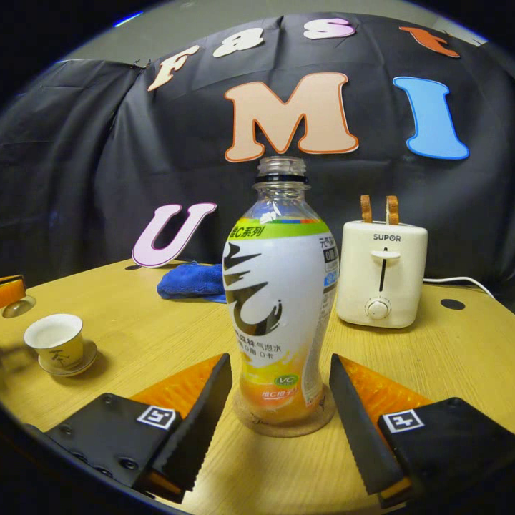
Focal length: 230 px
Which is nearer in depth, the bottle at pixel (280, 260) or the round cork-like coaster at pixel (297, 428)?
bottle
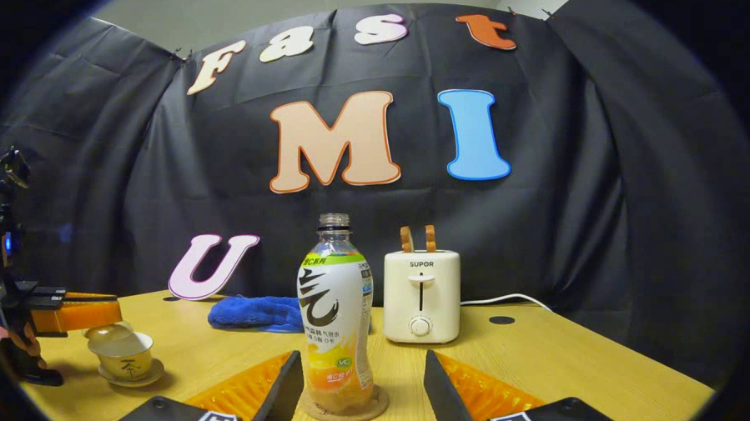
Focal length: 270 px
Which is nearer in depth, the bottle at pixel (334, 283) or the blue terry towel at pixel (268, 313)?
bottle
